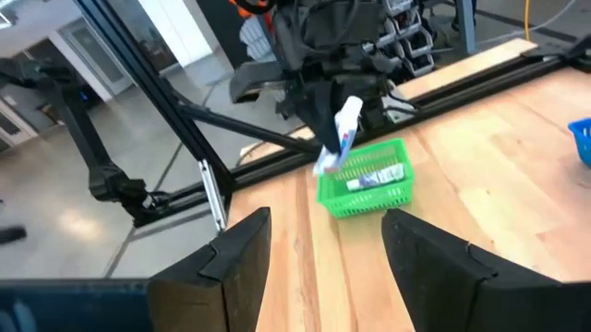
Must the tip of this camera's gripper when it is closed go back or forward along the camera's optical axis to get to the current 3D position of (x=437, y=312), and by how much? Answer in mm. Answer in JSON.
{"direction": "back", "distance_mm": 37}

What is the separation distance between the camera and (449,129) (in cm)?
56.2

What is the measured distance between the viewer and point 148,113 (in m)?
4.77

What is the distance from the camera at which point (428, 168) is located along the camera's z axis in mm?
509

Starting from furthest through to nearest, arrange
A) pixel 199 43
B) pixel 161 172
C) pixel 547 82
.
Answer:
pixel 199 43
pixel 161 172
pixel 547 82

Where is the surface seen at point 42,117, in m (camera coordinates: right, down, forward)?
(-4.267, -0.858, 4.962)

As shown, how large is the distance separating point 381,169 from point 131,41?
48.0cm

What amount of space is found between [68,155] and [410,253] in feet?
20.87

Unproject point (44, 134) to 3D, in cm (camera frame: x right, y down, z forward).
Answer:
(-448.1, -61.6, 526.9)

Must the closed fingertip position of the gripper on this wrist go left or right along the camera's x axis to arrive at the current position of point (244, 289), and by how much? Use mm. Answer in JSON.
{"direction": "left", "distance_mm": 23}

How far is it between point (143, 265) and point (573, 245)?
2223 mm

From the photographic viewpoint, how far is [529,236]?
357 mm

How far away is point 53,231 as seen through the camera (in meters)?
3.14

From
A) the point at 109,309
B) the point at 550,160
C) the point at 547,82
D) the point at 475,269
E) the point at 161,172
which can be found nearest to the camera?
the point at 109,309

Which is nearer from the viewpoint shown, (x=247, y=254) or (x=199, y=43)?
(x=247, y=254)

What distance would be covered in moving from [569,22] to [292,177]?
2.75m

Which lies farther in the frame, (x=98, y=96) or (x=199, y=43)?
(x=98, y=96)

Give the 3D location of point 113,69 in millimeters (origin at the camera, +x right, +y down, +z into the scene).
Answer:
(-3059, -1652, 4941)

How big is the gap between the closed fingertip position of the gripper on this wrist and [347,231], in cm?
38.5

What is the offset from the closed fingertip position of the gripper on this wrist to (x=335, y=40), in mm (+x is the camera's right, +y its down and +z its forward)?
(24, -134, 159)

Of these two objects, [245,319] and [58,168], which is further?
[58,168]

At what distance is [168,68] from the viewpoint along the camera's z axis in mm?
4917

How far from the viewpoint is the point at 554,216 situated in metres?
0.36

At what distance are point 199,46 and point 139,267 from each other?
12.144ft

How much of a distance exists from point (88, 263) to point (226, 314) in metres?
2.95

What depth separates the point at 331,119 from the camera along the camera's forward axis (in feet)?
0.97

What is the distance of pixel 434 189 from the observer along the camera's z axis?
47.0 cm
